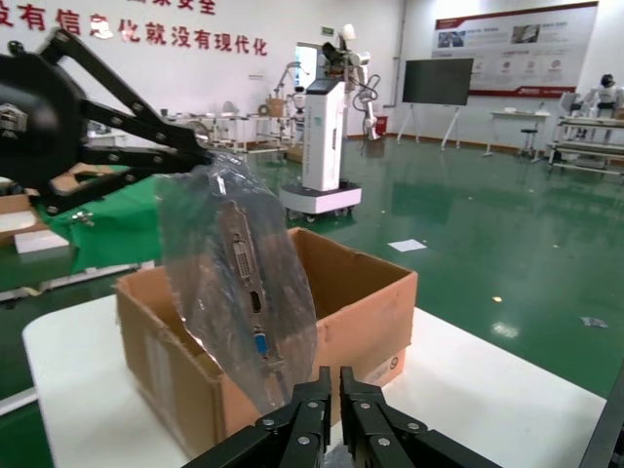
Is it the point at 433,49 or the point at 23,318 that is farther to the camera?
the point at 433,49

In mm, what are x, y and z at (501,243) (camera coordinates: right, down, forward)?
(1484, 54, 3010)

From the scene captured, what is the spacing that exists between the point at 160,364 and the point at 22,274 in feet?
8.012

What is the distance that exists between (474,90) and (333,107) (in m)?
4.401

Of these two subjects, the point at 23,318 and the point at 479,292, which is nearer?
the point at 23,318

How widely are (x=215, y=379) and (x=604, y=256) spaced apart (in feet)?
10.956

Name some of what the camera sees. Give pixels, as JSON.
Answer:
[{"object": "card", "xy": [249, 292]}]

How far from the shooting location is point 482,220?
3513 millimetres

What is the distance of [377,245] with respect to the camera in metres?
2.942

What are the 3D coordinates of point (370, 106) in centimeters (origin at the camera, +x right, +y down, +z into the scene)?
(48.5, -112.4, 330.7)

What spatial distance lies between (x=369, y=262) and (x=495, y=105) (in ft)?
22.297

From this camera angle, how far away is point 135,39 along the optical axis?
5515 mm

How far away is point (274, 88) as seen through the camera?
6.864 m

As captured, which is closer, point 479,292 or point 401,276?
point 401,276

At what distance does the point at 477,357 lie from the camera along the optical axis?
60.2 cm

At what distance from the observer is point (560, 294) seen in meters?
2.266

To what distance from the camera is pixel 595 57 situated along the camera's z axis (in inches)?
206.95

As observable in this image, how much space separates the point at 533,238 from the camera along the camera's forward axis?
3138mm
